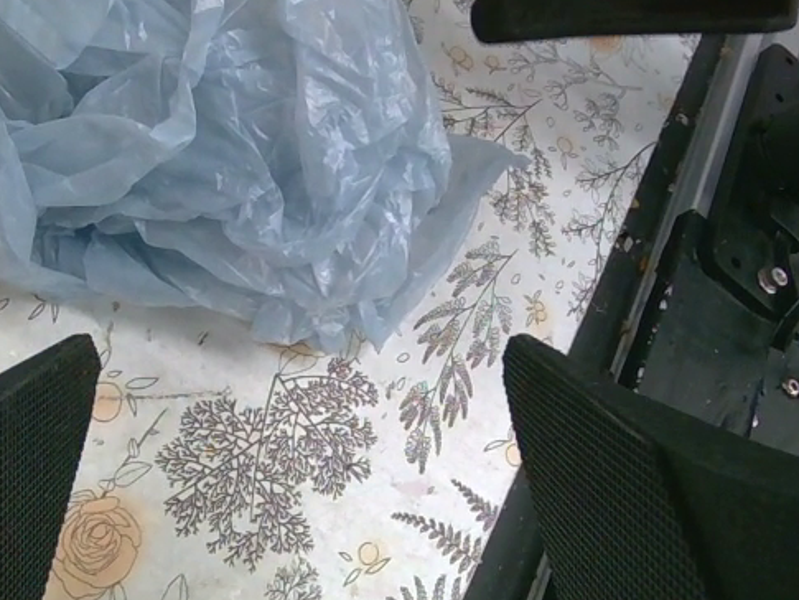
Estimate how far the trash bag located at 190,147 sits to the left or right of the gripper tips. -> Looks like 3.0 centimeters to the left.
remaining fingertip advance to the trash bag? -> About 5.8 centimeters.
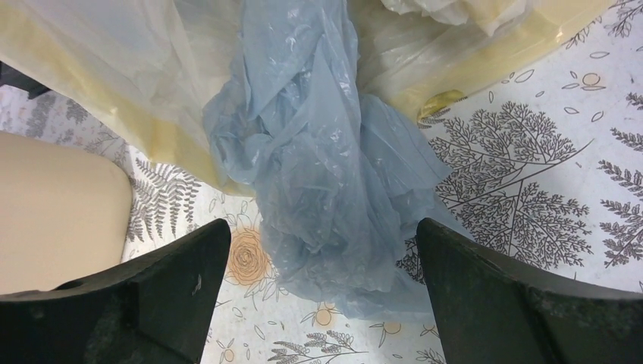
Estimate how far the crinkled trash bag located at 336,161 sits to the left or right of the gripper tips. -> Looks like 0.6 centimeters to the right.
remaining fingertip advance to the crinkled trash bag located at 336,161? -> About 1.9 centimeters.
